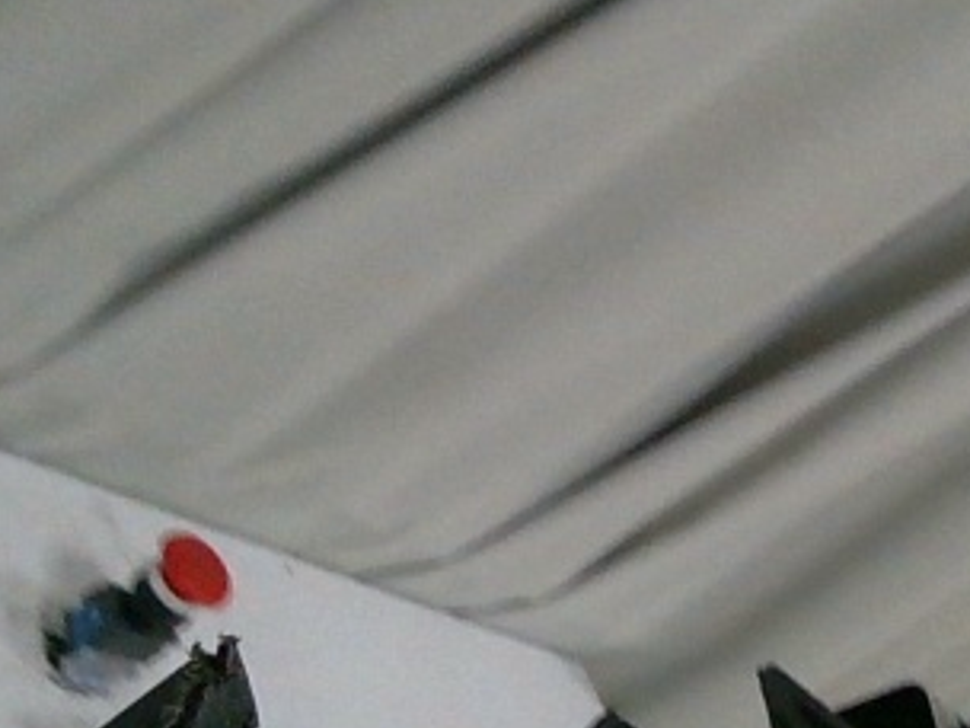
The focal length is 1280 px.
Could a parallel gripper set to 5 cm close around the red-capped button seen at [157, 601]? Yes
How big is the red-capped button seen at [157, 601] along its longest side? It comes to about 3.2 in.
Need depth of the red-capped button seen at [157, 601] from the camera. Roughly 21.1 in from the viewpoint.
